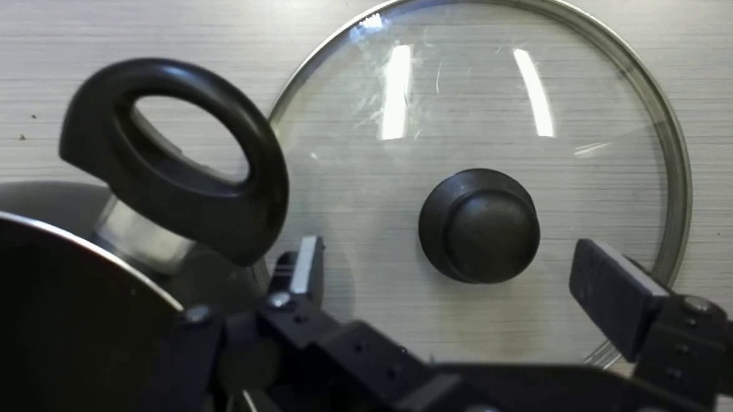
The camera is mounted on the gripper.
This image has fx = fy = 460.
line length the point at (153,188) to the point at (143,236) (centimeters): 2.3
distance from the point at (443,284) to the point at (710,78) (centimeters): 19.5
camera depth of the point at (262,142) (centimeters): 15.4
